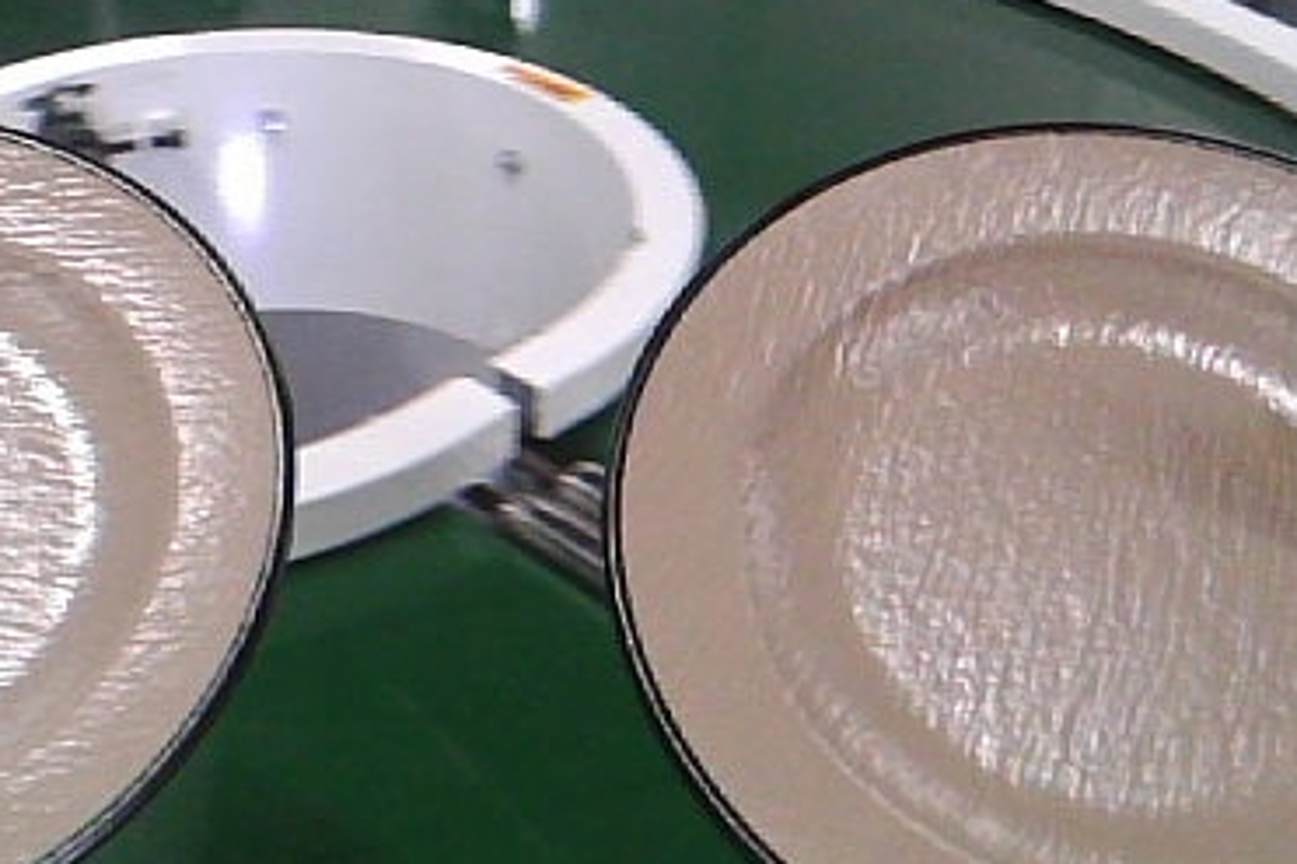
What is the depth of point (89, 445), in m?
0.448
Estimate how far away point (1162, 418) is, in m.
0.425
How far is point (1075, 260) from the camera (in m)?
0.446
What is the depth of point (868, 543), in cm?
41.5
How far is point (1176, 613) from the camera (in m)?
0.390
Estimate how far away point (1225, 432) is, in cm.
41.8
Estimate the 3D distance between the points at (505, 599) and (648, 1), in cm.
79.6
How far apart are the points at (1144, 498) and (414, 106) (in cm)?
92.9
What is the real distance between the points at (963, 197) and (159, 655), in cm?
23.4
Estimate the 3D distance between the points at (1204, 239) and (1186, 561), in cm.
8.6
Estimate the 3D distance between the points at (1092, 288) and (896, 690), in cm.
12.3
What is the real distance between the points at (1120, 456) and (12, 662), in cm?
27.2
